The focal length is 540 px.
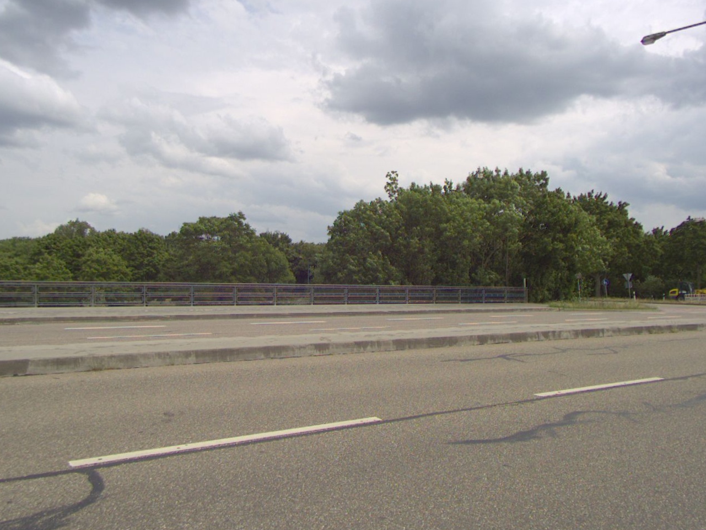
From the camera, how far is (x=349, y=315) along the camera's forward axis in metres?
20.7

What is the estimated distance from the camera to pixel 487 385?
7.57 metres

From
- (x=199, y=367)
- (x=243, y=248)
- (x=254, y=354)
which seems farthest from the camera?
(x=243, y=248)

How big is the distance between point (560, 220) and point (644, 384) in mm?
33798

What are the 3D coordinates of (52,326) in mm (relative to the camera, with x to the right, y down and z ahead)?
(-8350, 1652, 14199)

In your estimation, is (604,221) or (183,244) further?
(604,221)

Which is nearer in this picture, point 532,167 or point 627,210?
point 532,167

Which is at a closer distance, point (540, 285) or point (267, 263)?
point (540, 285)

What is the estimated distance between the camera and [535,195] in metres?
39.9

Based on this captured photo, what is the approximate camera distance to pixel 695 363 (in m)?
10.2

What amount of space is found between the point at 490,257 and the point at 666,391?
113 feet

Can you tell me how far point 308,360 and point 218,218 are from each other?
64.3 meters

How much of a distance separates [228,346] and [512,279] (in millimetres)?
35374

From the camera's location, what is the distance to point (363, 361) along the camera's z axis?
892 cm

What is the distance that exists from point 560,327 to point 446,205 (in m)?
23.8

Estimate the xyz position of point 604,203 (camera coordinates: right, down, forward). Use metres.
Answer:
(34.01, -8.05, 78.93)

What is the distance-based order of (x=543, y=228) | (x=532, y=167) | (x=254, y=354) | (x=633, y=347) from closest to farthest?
1. (x=254, y=354)
2. (x=633, y=347)
3. (x=543, y=228)
4. (x=532, y=167)

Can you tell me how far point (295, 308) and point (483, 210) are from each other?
19877mm

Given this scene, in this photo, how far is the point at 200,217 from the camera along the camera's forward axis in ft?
227

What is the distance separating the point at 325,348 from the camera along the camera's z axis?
31.2 feet

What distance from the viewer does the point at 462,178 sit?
43830 millimetres

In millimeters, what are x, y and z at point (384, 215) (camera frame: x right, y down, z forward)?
(2088, -3232, 37981)

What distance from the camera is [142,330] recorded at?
1352 cm
